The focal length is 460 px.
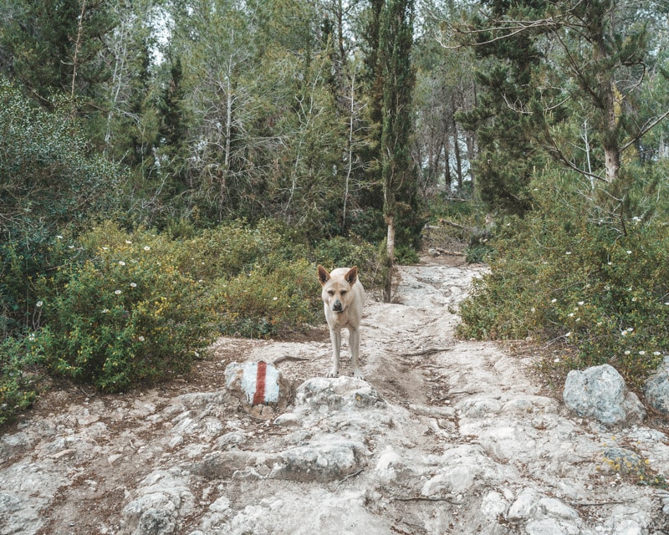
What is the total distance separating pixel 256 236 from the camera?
1226 centimetres

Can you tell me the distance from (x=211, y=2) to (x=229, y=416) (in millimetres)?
19214

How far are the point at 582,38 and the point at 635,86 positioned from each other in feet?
3.57

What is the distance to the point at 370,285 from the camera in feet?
42.2

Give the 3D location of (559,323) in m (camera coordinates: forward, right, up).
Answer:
(5.67, 2.76, -0.68)

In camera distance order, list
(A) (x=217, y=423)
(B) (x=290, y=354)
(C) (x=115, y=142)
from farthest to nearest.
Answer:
(C) (x=115, y=142) > (B) (x=290, y=354) > (A) (x=217, y=423)

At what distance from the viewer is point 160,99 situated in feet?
55.8

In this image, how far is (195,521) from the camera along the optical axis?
2.92 meters

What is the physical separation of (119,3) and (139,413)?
18.4m

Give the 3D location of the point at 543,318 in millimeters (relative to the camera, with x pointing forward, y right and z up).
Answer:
(5918, 2672, -659)

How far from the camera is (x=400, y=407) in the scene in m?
4.55

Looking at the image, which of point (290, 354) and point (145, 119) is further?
point (145, 119)

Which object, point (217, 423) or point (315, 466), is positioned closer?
point (315, 466)

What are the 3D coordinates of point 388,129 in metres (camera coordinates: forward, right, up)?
(13.04, 1.52, 3.88)

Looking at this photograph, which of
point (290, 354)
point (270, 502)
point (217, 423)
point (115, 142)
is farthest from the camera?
point (115, 142)

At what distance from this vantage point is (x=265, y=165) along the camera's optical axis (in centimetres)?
1686

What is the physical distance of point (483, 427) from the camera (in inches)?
163

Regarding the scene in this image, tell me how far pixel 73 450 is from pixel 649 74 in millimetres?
33223

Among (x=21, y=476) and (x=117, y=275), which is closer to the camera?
(x=21, y=476)

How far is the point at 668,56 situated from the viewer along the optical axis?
2397 cm

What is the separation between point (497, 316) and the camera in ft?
24.2

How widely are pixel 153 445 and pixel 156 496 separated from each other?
881 millimetres

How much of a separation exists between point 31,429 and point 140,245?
340 cm
